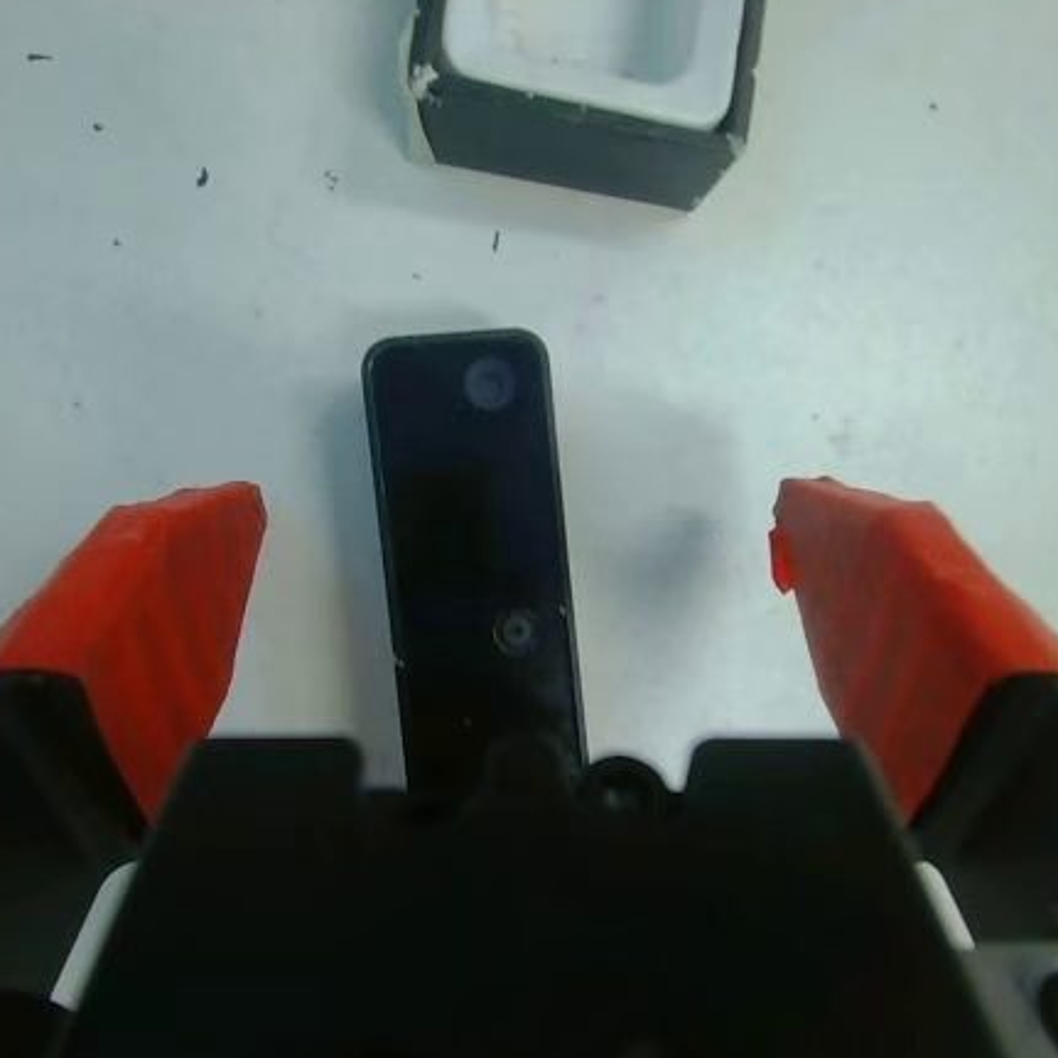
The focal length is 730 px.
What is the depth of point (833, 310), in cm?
12.5
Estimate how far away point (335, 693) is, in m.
0.121
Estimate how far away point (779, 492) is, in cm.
12.1
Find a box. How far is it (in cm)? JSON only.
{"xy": [565, 138], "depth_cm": 10.5}
